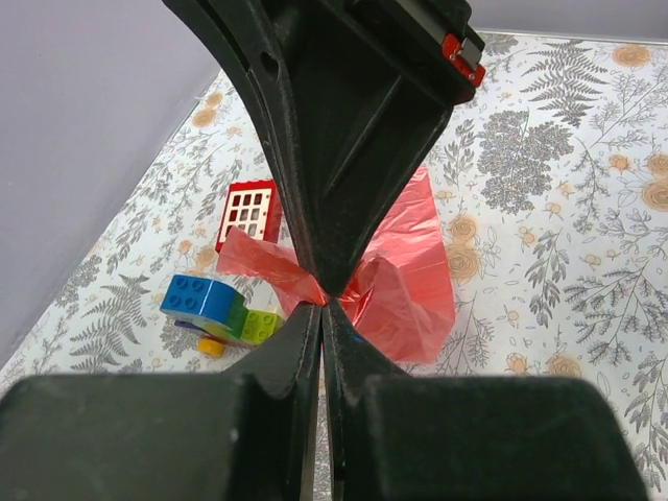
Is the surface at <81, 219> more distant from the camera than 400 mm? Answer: yes
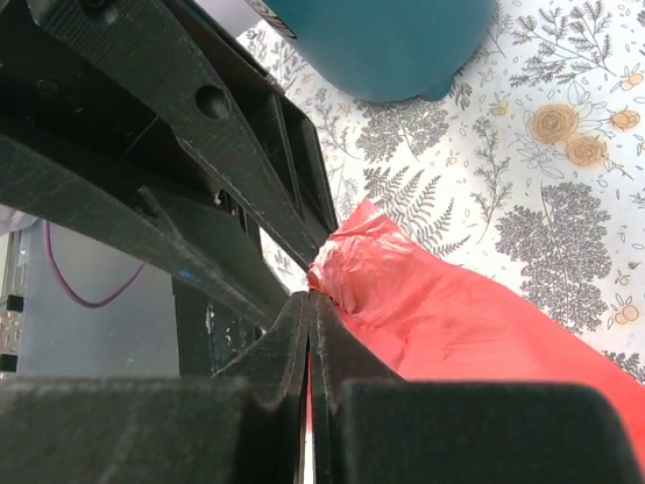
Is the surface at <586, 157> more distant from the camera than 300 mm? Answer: yes
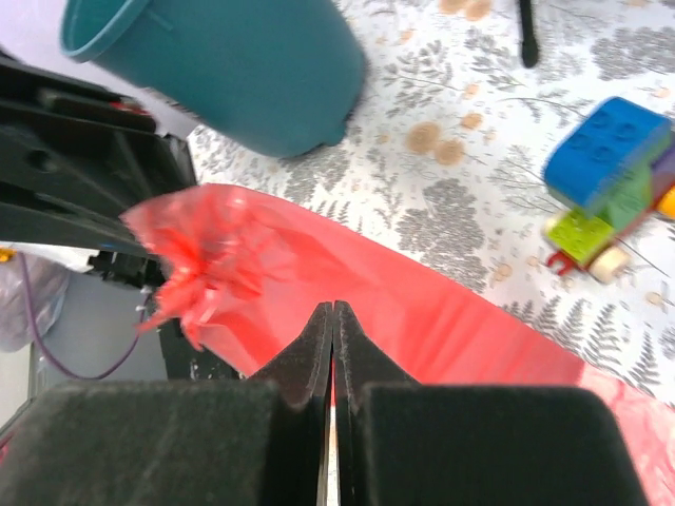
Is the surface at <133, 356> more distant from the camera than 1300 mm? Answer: no
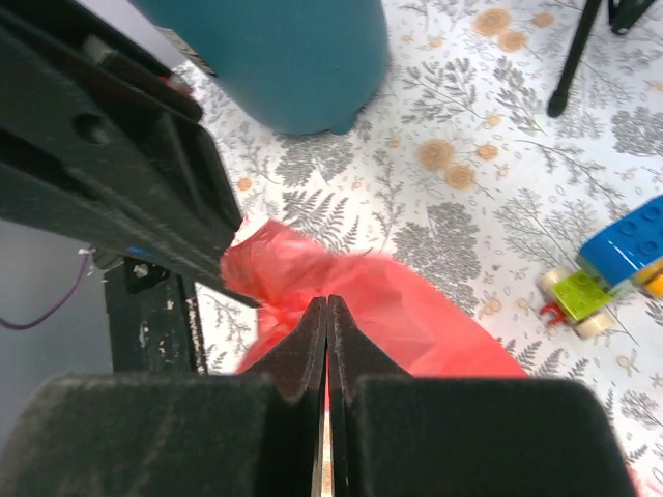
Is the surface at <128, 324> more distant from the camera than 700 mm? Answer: no
